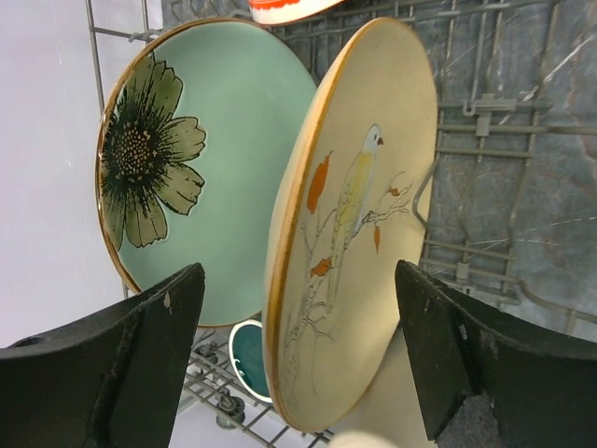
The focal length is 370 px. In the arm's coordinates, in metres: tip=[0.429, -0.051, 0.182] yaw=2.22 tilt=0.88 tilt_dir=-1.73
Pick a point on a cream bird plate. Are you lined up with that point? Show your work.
Cream bird plate: at (354, 215)
Going straight down, the gripper lands at: (301, 269)
Error right in the picture ≈ -0.015 m, after correcting for the viewing angle (in raw pixels, the point is right of the landing spot)
Error up in the picture ≈ 0.008 m
Picture right, in the arm's axes = (cos(yaw), sin(yaw)) = (cos(2.22), sin(2.22)) = (-0.605, 0.797)
Picture up, in the arm's axes = (-sin(yaw), cos(yaw)) = (-0.797, -0.605)
Move = error right × picture right + error up × picture up = -0.015 × (-0.605, 0.797) + 0.008 × (-0.797, -0.605) = (0.003, -0.017) m
New position = tip + move = (0.429, -0.051) + (0.003, -0.017) = (0.432, -0.068) m
Distance to move = √(0.003² + (-0.017)²) = 0.017 m
Lined up (within 0.02 m)? 0.017 < 0.02, so yes
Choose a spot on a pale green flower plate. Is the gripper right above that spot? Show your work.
Pale green flower plate: at (215, 140)
Going straight down, the gripper lands at: (301, 269)
Error right in the picture ≈ -0.108 m
Error up in the picture ≈ 0.046 m
Picture right, in the arm's axes = (cos(yaw), sin(yaw)) = (cos(2.22), sin(2.22)) = (-0.605, 0.797)
Picture up, in the arm's axes = (-sin(yaw), cos(yaw)) = (-0.797, -0.605)
Move = error right × picture right + error up × picture up = -0.108 × (-0.605, 0.797) + 0.046 × (-0.797, -0.605) = (0.029, -0.114) m
New position = tip + move = (0.429, -0.051) + (0.029, -0.114) = (0.458, -0.165) m
Distance to move = √(0.029² + (-0.114)²) = 0.118 m
Lined up (within 0.02 m)? 0.118 ≥ 0.02, so no
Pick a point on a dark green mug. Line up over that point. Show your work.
Dark green mug: at (250, 359)
Going straight down, the gripper lands at: (301, 269)
Error right in the picture ≈ -0.106 m
Error up in the picture ≈ -0.128 m
Picture right, in the arm's axes = (cos(yaw), sin(yaw)) = (cos(2.22), sin(2.22)) = (-0.605, 0.797)
Picture up, in the arm's axes = (-sin(yaw), cos(yaw)) = (-0.797, -0.605)
Move = error right × picture right + error up × picture up = -0.106 × (-0.605, 0.797) + (-0.128) × (-0.797, -0.605) = (0.166, -0.007) m
New position = tip + move = (0.429, -0.051) + (0.166, -0.007) = (0.595, -0.058) m
Distance to move = √(0.166² + (-0.007)²) = 0.166 m
Already lined up (within 0.02 m)? 0.166 ≥ 0.02, so no
